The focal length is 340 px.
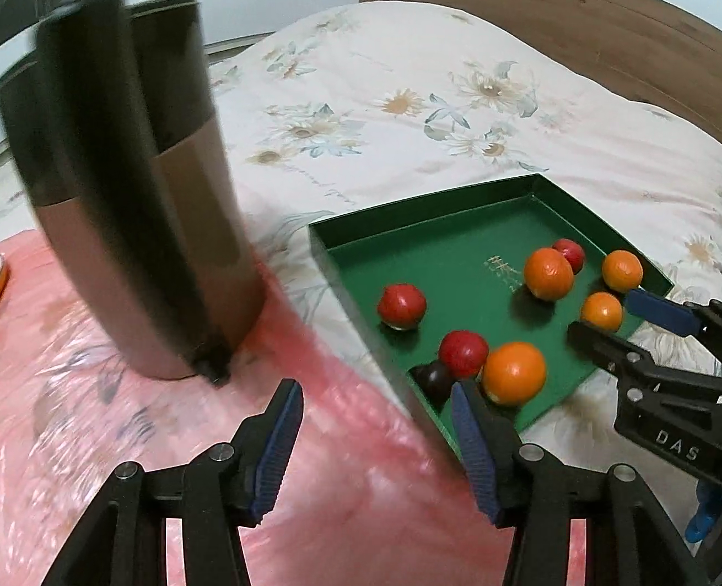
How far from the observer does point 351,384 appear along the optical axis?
20.0cm

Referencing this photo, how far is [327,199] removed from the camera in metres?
0.348

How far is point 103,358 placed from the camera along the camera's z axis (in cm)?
22.0

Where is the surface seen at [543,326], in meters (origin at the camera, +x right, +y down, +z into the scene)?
(0.144, 0.027, 0.241)

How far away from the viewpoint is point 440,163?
409mm

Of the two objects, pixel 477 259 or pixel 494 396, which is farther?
pixel 477 259

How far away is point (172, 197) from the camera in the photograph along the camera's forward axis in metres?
0.146

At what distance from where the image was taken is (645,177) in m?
0.378

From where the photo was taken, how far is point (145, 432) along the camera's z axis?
0.178m

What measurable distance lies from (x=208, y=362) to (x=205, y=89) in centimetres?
17.3

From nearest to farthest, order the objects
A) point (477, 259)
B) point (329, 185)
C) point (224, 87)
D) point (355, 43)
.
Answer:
point (477, 259) < point (329, 185) < point (355, 43) < point (224, 87)

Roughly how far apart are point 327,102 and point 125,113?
589 mm

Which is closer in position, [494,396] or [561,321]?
[494,396]

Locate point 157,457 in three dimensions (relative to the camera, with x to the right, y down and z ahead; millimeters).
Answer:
(-128, 102, 165)

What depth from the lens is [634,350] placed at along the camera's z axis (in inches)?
4.62

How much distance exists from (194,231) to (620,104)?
0.803 metres

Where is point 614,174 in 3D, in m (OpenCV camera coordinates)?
(0.395, -0.190, 0.397)

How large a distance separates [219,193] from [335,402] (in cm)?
14.5

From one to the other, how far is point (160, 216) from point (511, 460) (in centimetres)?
12.7

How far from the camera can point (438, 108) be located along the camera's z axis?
0.525 m

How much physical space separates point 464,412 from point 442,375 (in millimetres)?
92

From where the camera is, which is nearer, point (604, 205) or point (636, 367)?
point (636, 367)

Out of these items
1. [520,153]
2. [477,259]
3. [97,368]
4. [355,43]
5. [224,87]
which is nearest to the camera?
[97,368]
